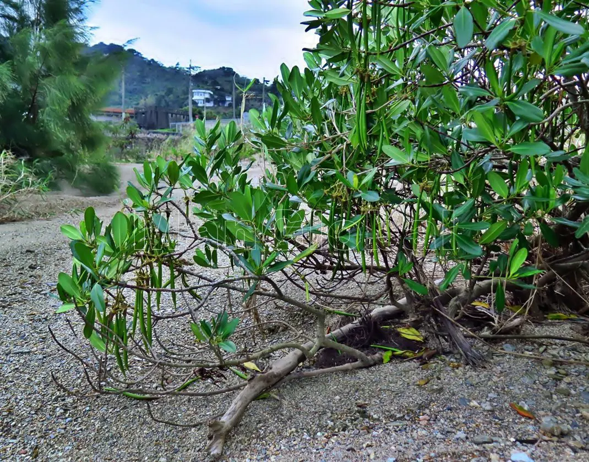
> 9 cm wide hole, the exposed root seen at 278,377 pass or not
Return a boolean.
True
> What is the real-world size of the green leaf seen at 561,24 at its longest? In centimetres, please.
It measures roughly 11.3 cm.
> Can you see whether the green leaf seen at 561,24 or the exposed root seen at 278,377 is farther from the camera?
I think the exposed root.
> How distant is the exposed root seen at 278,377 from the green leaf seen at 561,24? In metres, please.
I get 1.124 m.
